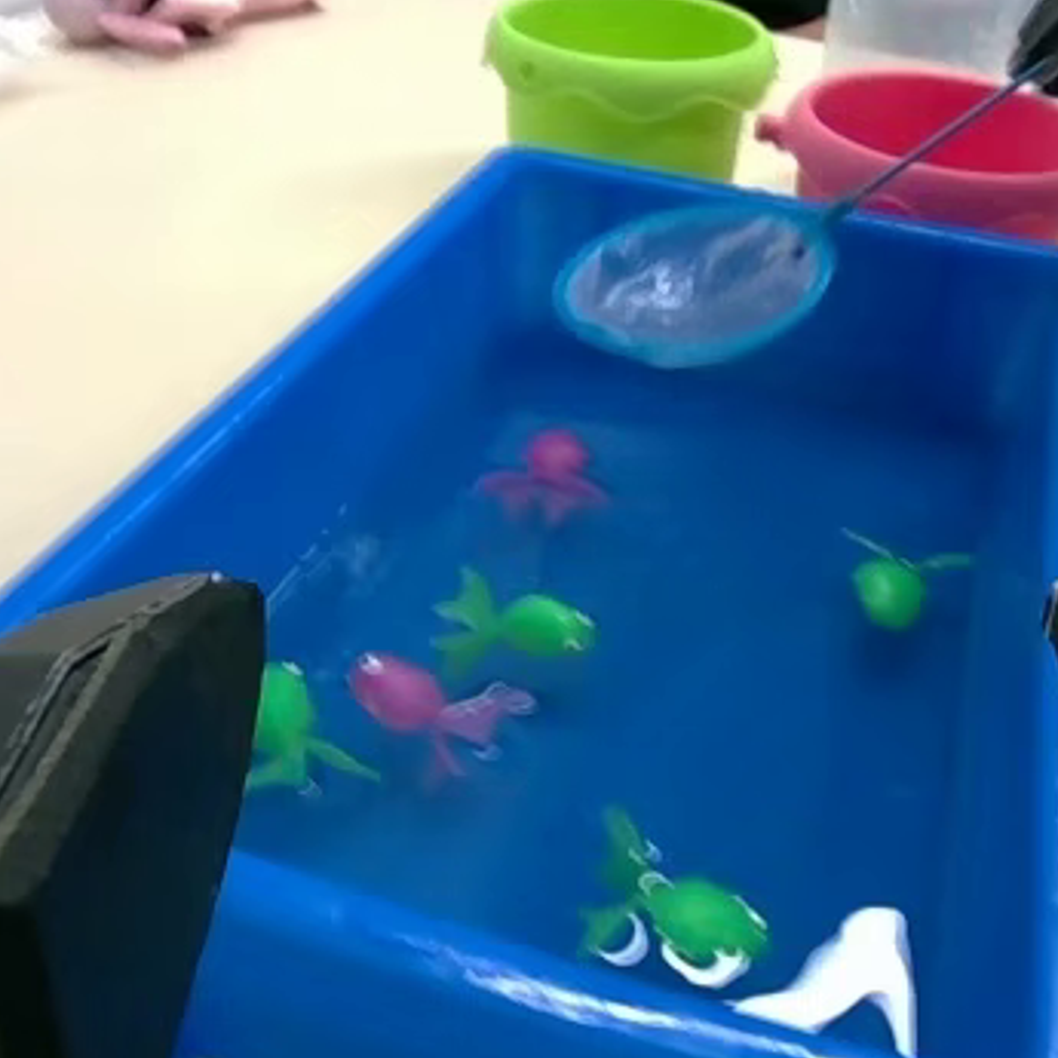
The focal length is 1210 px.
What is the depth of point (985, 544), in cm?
32.4
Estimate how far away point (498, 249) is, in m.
0.37
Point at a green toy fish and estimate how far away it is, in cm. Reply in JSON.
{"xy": [703, 921], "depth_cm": 21.7}
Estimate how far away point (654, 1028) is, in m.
0.15
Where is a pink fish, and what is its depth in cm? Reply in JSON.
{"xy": [553, 483], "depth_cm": 33.9}
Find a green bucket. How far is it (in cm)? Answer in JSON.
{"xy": [630, 75], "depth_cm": 41.9}
